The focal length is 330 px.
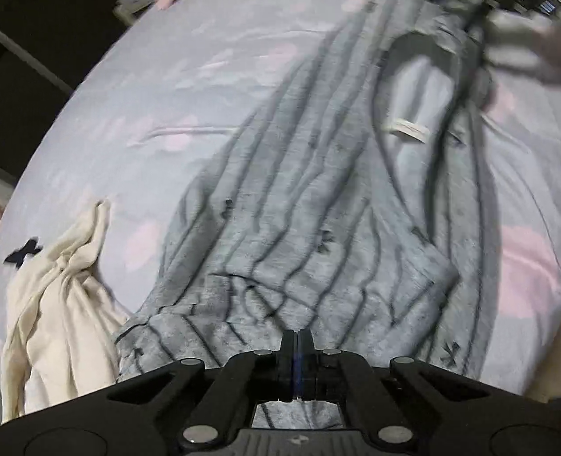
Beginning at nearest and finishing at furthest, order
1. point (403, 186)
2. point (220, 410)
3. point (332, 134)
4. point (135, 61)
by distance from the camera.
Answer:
1. point (220, 410)
2. point (403, 186)
3. point (332, 134)
4. point (135, 61)

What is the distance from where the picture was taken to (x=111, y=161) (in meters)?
0.558

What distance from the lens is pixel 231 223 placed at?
30.9cm

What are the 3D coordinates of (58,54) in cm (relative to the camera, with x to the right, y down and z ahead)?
(-162.9, -130.0, 176.6)

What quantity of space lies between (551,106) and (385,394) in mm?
309

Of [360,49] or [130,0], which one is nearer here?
[360,49]

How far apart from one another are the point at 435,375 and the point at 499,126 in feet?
0.817

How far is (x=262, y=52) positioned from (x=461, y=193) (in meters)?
0.382

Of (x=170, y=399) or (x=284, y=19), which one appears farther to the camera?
(x=284, y=19)

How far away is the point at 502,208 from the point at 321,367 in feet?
0.632

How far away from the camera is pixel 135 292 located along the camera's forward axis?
34.7cm

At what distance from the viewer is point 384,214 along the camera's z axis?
23.9cm

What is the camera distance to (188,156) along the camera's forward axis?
1.354 feet

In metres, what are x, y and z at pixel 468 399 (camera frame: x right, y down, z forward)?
(0.047, 0.042, 0.064)

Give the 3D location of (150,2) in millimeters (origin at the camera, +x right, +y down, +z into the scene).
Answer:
(-805, -1394, 1562)

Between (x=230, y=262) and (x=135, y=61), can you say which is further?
(x=135, y=61)

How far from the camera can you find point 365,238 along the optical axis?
0.790ft

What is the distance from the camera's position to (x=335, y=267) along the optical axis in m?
0.241

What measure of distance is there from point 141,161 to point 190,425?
491 mm

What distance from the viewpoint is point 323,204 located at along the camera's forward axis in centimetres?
27.0

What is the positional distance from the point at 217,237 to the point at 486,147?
0.254 meters

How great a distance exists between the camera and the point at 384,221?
0.237 metres

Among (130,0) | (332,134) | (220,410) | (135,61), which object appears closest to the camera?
(220,410)
